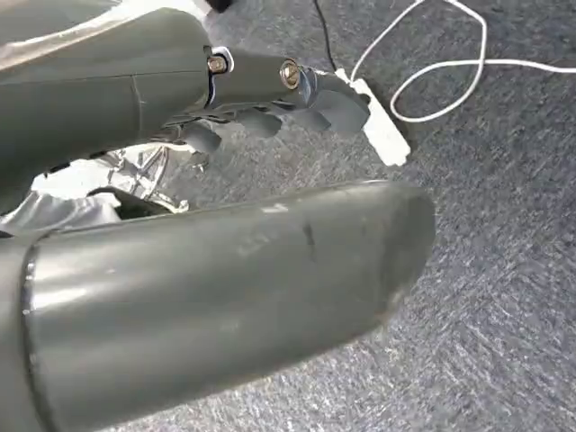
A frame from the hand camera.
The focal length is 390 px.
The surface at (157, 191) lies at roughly 100.8 cm from the camera.
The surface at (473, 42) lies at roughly 68.9 cm from the camera.
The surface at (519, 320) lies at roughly 52.0 cm from the camera.
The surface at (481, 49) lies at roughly 67.9 cm from the camera.
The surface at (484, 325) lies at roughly 53.9 cm from the camera.
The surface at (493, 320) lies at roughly 53.5 cm from the camera.
